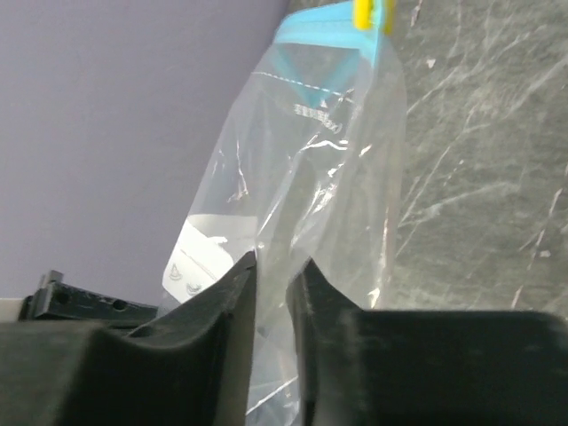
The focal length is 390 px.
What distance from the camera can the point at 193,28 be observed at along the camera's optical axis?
62.3 centimetres

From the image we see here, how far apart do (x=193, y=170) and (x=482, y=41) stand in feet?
1.597

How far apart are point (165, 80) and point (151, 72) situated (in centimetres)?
2.5

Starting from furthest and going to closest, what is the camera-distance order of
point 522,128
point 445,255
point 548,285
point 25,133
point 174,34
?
point 174,34 > point 25,133 > point 445,255 > point 522,128 > point 548,285

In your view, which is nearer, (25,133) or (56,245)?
(25,133)

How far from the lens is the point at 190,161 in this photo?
687 millimetres

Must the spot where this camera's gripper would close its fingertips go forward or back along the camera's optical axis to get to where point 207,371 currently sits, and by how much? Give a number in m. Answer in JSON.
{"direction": "back", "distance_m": 0.080}

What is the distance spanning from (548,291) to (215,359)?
0.384 metres

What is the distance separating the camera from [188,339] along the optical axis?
0.209 feet

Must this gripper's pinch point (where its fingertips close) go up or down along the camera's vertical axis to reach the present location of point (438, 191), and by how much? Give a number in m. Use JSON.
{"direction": "up", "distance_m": 0.043}

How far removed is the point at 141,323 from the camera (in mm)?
245

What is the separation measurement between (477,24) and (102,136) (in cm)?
52.8

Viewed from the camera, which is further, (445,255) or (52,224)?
(52,224)

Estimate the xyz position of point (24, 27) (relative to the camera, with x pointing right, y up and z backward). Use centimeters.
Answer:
(-32.7, 23.4, -48.7)

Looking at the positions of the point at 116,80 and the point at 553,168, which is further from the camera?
the point at 116,80

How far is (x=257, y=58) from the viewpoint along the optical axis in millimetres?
710

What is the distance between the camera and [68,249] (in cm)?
60.2

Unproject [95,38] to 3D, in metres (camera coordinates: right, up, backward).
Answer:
(-0.263, 0.244, -0.539)

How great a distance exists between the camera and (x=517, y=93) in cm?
39.2

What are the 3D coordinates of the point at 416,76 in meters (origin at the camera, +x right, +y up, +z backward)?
(0.168, 0.173, -0.481)

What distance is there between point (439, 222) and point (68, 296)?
1.224 ft

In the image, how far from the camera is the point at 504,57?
40.6 cm

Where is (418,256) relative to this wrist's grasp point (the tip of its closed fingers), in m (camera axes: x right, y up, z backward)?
(0.162, -0.033, -0.303)

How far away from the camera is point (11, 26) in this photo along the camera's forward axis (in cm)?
48.0

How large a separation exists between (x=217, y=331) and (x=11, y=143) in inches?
22.44

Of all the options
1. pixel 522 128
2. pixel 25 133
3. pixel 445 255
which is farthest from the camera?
pixel 25 133

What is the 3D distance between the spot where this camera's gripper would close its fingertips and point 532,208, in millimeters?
333
